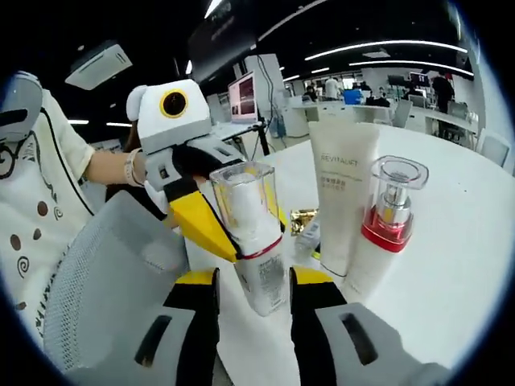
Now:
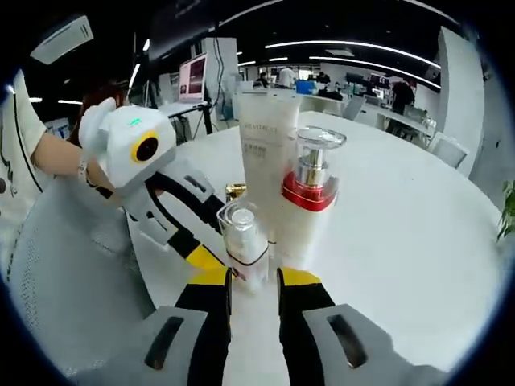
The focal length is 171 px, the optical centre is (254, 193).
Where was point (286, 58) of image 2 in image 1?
[328, 68]
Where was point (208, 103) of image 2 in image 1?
[262, 123]
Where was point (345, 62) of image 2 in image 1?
[384, 64]
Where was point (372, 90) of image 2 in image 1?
[415, 90]
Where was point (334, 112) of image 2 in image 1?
[383, 120]
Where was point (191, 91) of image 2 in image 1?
[243, 111]
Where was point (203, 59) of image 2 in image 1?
[250, 79]
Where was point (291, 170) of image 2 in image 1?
[373, 207]
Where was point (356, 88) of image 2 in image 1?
[399, 91]
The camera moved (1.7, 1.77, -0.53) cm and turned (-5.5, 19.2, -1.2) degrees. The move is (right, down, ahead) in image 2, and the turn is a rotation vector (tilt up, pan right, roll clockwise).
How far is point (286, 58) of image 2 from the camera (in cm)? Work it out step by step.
Match in image 1: (328, 68)
Lens distortion: too large to triangulate
Estimated depth ~ 389.1 cm
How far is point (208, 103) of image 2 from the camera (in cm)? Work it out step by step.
Match in image 1: (262, 123)
Lens distortion: too large to triangulate
Estimated depth ~ 66.7 cm
